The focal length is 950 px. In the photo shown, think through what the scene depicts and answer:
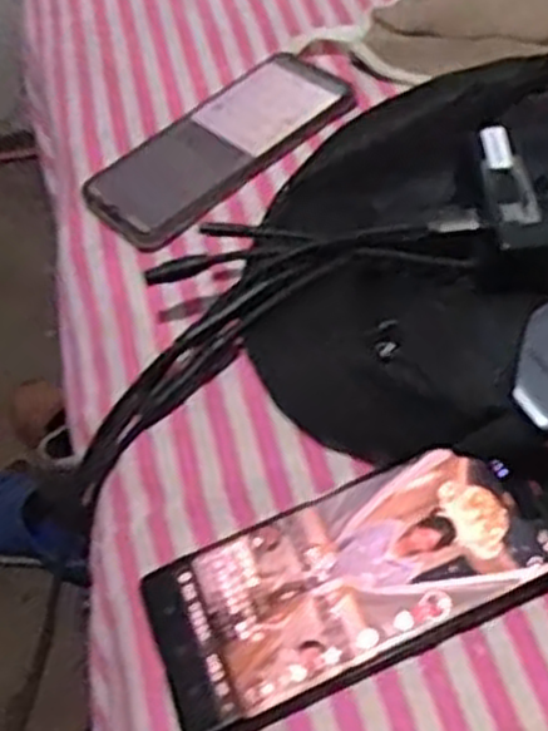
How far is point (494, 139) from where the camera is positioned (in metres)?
0.452

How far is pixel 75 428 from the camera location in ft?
1.656

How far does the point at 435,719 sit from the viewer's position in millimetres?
358

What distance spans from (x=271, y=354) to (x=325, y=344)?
1.09 inches

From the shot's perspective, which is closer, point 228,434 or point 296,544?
point 296,544

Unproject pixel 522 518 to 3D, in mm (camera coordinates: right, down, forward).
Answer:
(102, 63, 384)

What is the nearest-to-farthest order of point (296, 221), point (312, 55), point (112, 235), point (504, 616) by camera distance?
1. point (504, 616)
2. point (296, 221)
3. point (112, 235)
4. point (312, 55)

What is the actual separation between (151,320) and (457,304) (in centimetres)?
16.2

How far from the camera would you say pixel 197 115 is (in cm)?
58.2

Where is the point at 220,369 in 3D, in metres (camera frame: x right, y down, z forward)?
(-0.025, 0.001, 0.469)

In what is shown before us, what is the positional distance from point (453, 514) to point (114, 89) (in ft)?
1.234

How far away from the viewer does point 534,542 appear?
0.376 metres

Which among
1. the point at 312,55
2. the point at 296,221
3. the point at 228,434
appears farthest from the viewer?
the point at 312,55

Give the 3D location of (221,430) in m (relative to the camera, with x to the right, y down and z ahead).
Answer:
(-0.023, 0.030, 0.449)

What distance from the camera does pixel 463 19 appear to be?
22.76 inches

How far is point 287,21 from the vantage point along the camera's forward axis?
2.099 feet

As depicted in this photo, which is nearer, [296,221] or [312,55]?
[296,221]

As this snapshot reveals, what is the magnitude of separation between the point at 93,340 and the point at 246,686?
0.216 meters

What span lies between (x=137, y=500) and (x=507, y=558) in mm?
170

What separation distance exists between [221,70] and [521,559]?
383 mm

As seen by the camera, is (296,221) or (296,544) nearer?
(296,544)

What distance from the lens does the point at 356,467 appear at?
425 millimetres

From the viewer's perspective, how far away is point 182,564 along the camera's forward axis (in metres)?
0.408
